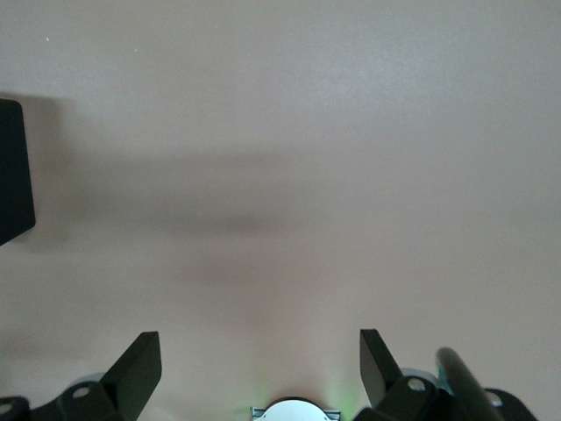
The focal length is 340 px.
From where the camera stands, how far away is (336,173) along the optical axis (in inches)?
22.12

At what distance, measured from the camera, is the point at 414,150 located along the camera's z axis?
54.4cm

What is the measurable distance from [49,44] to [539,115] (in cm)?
77.3

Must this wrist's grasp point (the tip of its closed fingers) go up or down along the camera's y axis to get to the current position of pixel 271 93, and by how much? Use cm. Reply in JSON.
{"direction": "up", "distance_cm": 24.6}

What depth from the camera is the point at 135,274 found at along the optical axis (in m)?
0.640

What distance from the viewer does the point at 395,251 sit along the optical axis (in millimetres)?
594

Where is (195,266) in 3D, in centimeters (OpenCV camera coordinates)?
(-16.2, 10.0, 62.6)

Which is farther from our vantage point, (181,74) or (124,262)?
(124,262)

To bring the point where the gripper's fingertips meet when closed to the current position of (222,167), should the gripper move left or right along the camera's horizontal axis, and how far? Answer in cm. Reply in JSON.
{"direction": "left", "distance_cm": 9.1}

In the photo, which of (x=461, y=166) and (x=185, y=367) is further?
(x=185, y=367)

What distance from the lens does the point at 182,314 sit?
2.159 ft

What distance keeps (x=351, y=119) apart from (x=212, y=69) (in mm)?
231

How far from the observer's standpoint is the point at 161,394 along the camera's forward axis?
719 millimetres

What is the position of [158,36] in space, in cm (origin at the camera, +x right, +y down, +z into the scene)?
(-19.2, -27.1, 51.9)

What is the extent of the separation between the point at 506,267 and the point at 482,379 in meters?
0.240

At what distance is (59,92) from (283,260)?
0.470 meters

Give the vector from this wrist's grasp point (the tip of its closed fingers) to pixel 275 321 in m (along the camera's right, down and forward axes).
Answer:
(-0.003, 0.150, 0.485)

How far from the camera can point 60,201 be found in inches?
23.88

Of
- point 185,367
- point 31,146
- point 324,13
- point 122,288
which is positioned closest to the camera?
point 324,13

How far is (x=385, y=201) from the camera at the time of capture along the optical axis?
57.0 centimetres

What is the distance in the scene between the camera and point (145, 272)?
2.088 feet

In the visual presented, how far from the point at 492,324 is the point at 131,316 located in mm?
690

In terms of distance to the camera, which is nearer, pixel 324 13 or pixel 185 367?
pixel 324 13

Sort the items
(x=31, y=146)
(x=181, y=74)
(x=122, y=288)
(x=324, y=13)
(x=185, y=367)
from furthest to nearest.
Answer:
(x=185, y=367) > (x=122, y=288) > (x=31, y=146) > (x=181, y=74) > (x=324, y=13)

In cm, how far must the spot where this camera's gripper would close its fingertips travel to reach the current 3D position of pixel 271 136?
42.8

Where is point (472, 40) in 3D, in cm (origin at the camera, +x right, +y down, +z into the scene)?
(27.9, -25.2, 49.5)

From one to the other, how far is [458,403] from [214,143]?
516 millimetres
